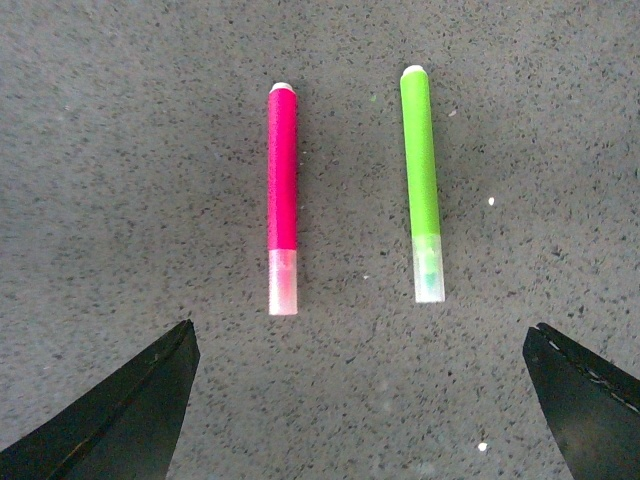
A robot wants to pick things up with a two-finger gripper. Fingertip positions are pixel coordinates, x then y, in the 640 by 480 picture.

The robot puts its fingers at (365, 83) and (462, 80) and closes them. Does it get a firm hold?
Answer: No

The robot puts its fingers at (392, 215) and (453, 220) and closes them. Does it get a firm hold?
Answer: Yes

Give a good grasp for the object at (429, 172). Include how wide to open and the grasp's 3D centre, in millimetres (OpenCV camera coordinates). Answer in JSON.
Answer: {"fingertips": [[388, 185], [453, 182]], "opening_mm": 36, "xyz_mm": [56, -34, 220]}

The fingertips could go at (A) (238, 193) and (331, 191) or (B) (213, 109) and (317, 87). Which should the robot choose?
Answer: A

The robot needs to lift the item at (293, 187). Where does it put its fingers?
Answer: [[251, 199], [317, 197]]

